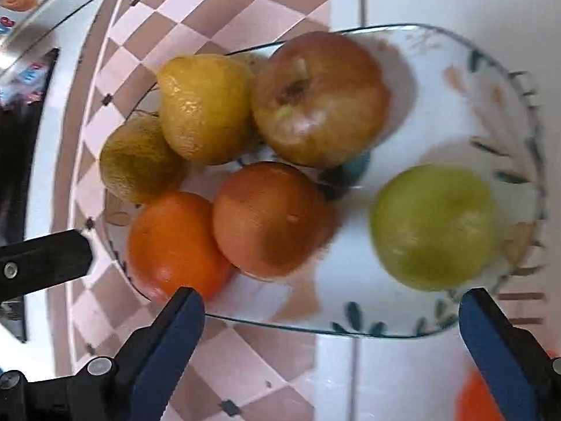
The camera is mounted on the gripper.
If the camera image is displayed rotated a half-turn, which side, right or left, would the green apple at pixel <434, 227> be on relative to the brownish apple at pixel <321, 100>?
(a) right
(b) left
(b)
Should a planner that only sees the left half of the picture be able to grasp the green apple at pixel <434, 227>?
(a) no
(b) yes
(a)
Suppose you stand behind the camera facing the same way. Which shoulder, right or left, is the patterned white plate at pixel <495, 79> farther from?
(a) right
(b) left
(b)
